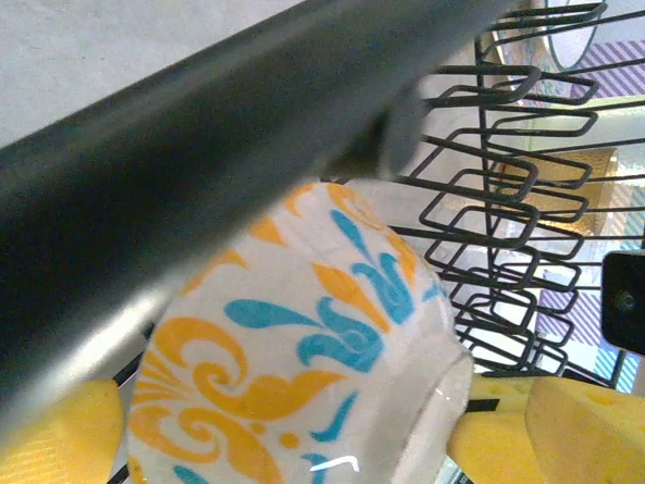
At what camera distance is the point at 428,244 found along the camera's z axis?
28.8 cm

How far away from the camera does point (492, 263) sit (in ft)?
1.279

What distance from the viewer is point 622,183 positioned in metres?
0.326

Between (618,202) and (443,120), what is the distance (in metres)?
0.170

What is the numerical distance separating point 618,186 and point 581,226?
0.039 metres

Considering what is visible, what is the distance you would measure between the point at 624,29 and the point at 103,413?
673 millimetres

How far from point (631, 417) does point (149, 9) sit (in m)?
0.147

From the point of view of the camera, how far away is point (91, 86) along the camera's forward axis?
0.371ft

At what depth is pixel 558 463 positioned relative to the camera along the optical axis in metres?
0.082

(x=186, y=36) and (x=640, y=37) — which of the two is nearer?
(x=186, y=36)

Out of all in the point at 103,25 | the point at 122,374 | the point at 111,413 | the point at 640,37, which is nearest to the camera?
the point at 111,413

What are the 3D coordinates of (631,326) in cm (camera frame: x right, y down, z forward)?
(13.0, 3.6, 17.9)

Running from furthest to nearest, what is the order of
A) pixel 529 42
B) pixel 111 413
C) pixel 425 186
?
pixel 529 42 → pixel 425 186 → pixel 111 413

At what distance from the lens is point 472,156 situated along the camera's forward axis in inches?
12.46

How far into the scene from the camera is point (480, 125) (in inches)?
12.44

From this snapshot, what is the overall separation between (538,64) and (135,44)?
328 millimetres

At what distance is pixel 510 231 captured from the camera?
423 millimetres

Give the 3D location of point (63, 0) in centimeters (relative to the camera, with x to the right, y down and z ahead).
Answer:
(-6.4, -6.0, 10.4)

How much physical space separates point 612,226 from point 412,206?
0.612 feet

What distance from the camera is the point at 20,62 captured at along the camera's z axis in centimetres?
10.0

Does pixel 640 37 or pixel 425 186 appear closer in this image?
pixel 425 186

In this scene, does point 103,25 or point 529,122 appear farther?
point 529,122

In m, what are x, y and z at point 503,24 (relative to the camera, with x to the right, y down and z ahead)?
(0.114, -0.138, 0.268)
